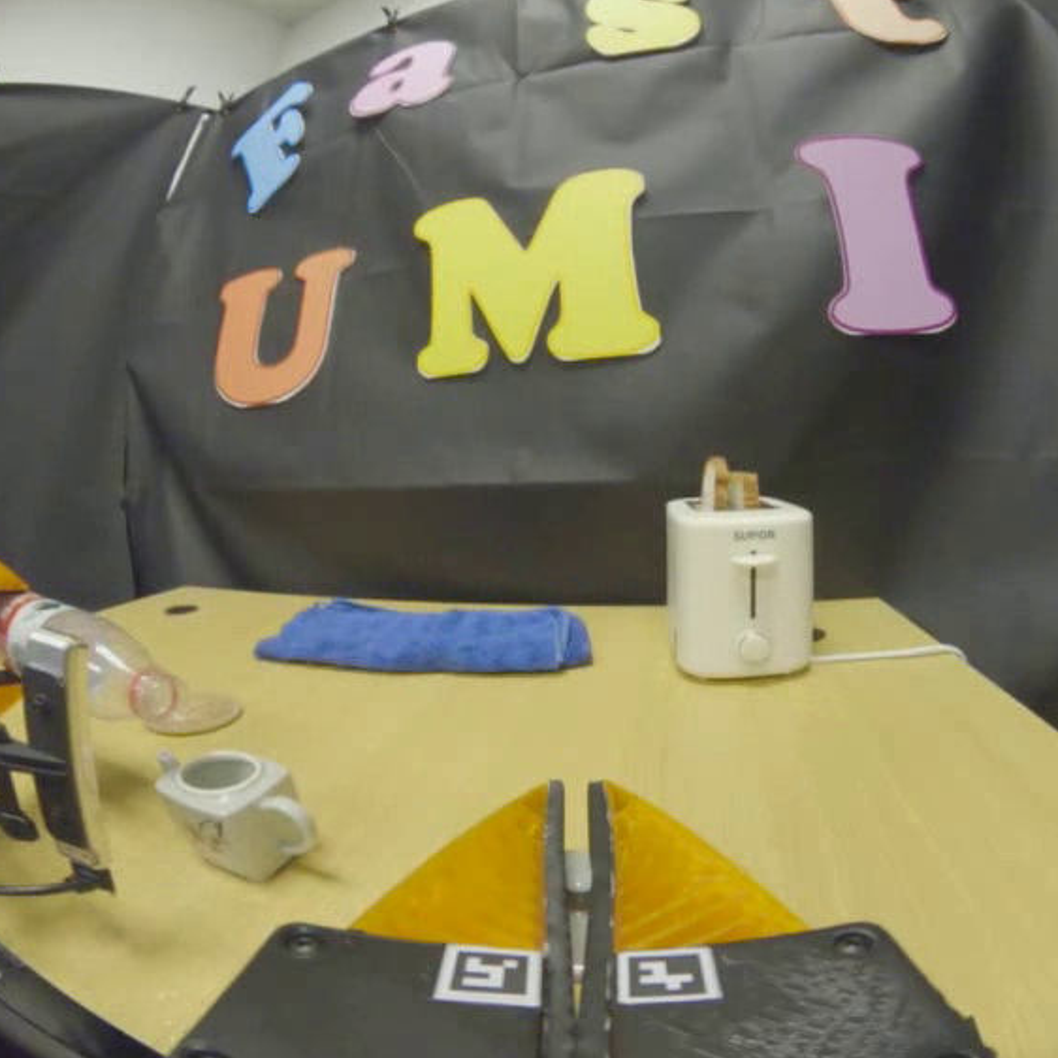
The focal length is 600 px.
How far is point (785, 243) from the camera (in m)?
0.63
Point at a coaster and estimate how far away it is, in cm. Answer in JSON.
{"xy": [198, 710], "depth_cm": 41.5}
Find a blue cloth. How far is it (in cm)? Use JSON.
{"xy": [428, 639], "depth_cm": 60.4}
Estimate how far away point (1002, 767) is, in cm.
28.5
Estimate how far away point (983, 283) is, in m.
0.55
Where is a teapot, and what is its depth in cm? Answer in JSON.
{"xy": [236, 810], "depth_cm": 20.6}
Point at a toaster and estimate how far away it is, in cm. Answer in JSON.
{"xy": [740, 580], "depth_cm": 49.3}
